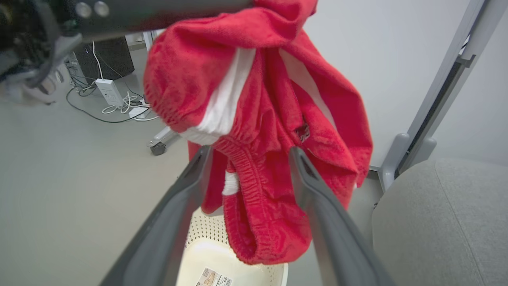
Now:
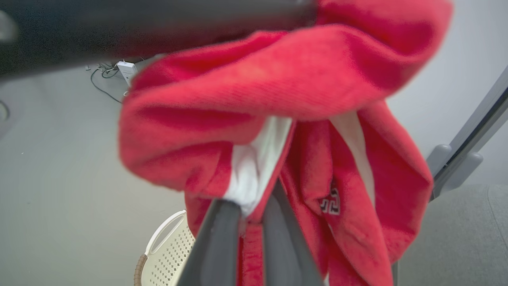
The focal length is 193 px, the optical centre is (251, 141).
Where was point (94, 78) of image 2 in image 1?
[69, 97]
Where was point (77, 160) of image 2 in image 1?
[58, 178]
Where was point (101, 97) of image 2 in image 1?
[79, 115]
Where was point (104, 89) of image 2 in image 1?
[81, 108]
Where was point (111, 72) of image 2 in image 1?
[88, 90]
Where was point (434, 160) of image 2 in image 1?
[397, 148]
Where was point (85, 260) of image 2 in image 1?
[74, 275]
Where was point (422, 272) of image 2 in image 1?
[390, 239]
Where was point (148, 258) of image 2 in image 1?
hidden
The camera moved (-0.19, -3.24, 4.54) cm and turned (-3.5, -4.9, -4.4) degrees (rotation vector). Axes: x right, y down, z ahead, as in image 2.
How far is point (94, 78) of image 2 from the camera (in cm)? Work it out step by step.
Same point in image 1: (69, 97)
Lens distortion: too large to triangulate
Depth by eye ≈ 145.6 cm
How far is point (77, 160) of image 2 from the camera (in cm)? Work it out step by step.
Same point in image 1: (58, 178)
Lens distortion: too large to triangulate
Depth by eye ≈ 78.7 cm
